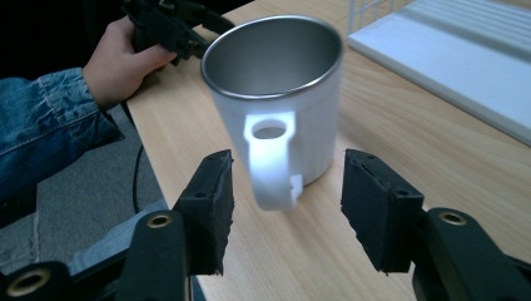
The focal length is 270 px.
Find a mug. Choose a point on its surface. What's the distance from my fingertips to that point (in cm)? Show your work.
Where the fingertips would meet: at (286, 166), depth: about 11.2 cm
Mug: at (272, 62), depth: about 19.3 cm
Ahead = object depth - fingertip depth = 19.3 - 11.2 = 8.1 cm
Right of the fingertips: about -0.4 cm
Down from the fingertips: about -6.9 cm
Total distance = sqrt(ahead^2 + right^2 + down^2) = sqrt(8.1^2 + (-0.4)^2 + (-6.9)^2) = 10.6 cm
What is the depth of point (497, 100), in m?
0.22
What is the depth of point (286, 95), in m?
0.14
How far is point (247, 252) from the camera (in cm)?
19.2
